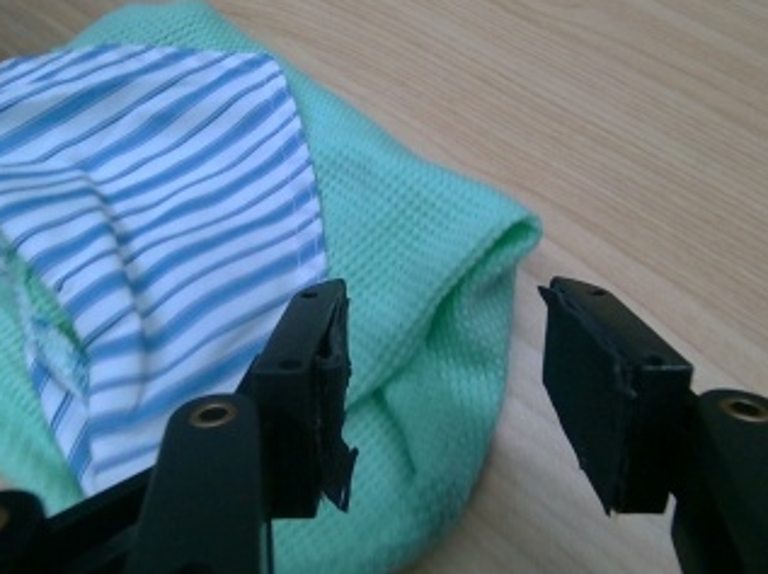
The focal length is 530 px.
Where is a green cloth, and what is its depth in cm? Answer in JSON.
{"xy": [432, 236], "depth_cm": 12.1}
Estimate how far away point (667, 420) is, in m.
0.068
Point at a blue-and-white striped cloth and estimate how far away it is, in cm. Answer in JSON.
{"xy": [102, 170], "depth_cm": 14.5}
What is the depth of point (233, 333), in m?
0.103
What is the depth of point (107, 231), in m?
0.128
